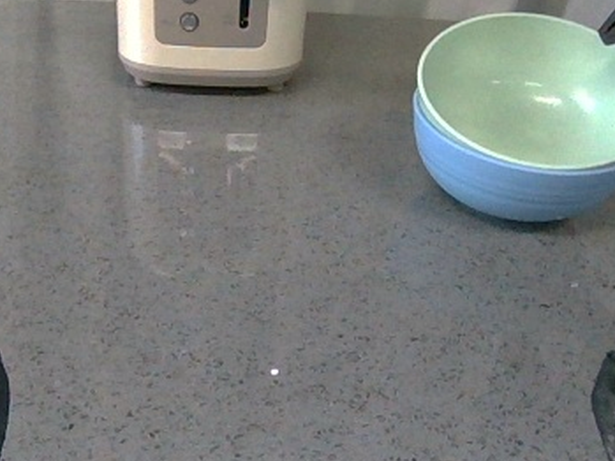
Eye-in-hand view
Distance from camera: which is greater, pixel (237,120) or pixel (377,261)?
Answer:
pixel (237,120)
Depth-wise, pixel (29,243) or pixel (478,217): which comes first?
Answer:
pixel (29,243)
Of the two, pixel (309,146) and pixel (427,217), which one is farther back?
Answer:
pixel (309,146)
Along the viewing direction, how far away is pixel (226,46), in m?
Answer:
about 0.537 metres
